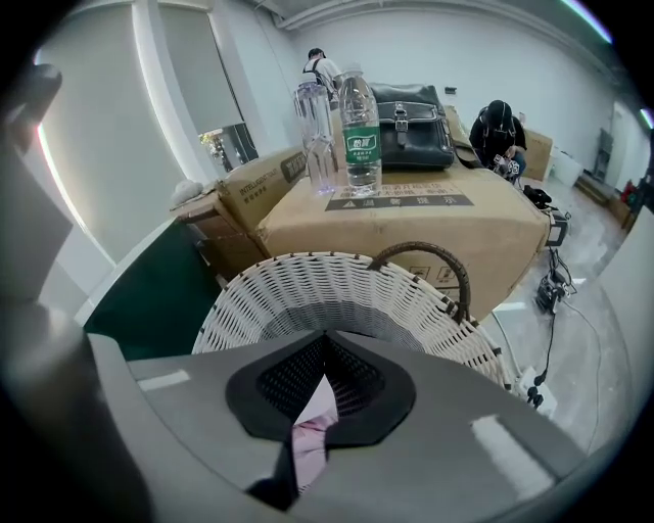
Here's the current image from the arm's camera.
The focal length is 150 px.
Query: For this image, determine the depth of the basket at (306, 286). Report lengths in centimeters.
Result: Close to 30.1 cm.
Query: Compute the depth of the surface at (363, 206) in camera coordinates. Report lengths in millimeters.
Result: Roughly 239 mm.
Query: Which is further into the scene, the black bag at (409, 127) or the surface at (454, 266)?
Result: the black bag at (409, 127)
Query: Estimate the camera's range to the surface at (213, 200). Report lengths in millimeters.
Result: Its depth is about 396 mm.
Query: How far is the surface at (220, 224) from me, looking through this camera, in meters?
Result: Looks like 0.456 m.
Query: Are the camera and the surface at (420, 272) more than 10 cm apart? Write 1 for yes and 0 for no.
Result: 1
